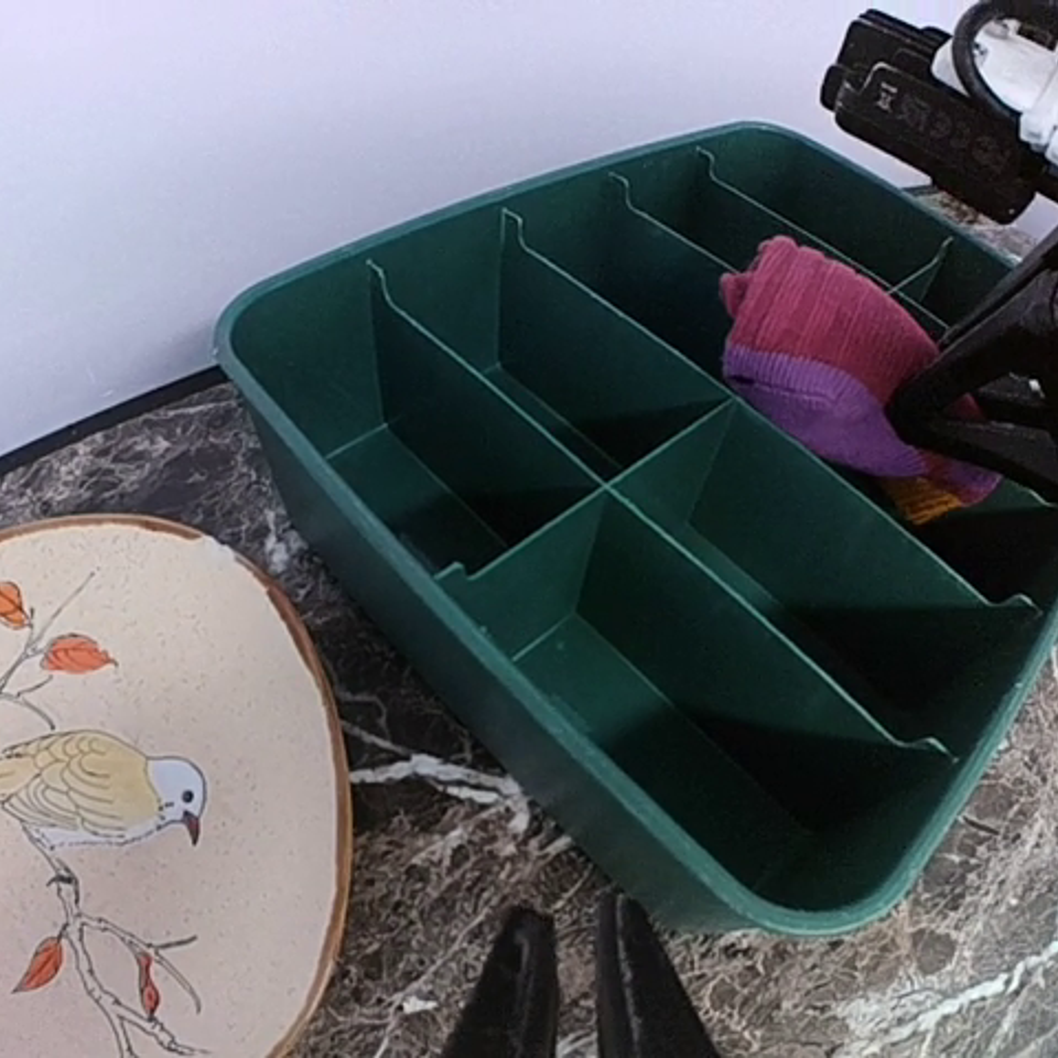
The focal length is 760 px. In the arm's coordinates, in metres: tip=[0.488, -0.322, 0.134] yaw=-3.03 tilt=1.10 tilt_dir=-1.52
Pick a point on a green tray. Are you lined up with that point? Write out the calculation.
Green tray: pixel (757, 684)
Going straight down, the gripper lands at: (518, 988)
Error right in the image ≈ 0.061 m
Error up in the image ≈ 0.076 m
Image right, in the arm's axes = (cos(yaw), sin(yaw)) = (cos(-3.03), sin(-3.03)) = (-0.994, -0.111)
Image up, in the arm's axes = (-sin(yaw), cos(yaw)) = (0.111, -0.994)
Move = error right × image right + error up × image up = 0.061 × (-0.994, -0.111) + 0.076 × (0.111, -0.994) = (-0.052, -0.082) m
Goal = tip + move = (0.488, -0.322) + (-0.052, -0.082) = (0.436, -0.404) m
Length of the move = √((-0.052)² + (-0.082)²) = 0.097 m
Lined up (within 0.02 m)? 0.097 ≥ 0.02, so no
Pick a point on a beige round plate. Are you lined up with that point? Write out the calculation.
Beige round plate: pixel (115, 814)
Going straight down, the gripper lands at: (518, 988)
Error right in the image ≈ -0.120 m
Error up in the image ≈ 0.037 m
Image right, in the arm's axes = (cos(yaw), sin(yaw)) = (cos(-3.03), sin(-3.03)) = (-0.994, -0.111)
Image up, in the arm's axes = (-sin(yaw), cos(yaw)) = (0.111, -0.994)
Move = error right × image right + error up × image up = -0.120 × (-0.994, -0.111) + 0.037 × (0.111, -0.994) = (0.123, -0.023) m
Goal = tip + move = (0.488, -0.322) + (0.123, -0.023) = (0.611, -0.345) m
Length of the move = √(0.123² + (-0.023)²) = 0.125 m
Lined up (within 0.02 m)? 0.125 ≥ 0.02, so no
